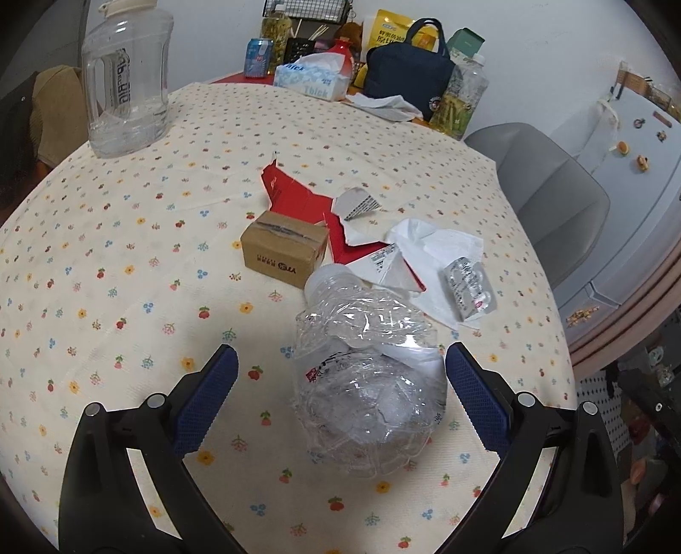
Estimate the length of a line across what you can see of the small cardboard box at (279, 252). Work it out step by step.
Physical size ~ 3.9 cm
Edge pixels: (270, 276), (294, 218)
Apparent size = sqrt((294 - 270)**2 + (276 - 218)**2) = 63 px
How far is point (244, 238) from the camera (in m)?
0.15
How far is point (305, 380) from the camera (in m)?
0.10
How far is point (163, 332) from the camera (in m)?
0.12
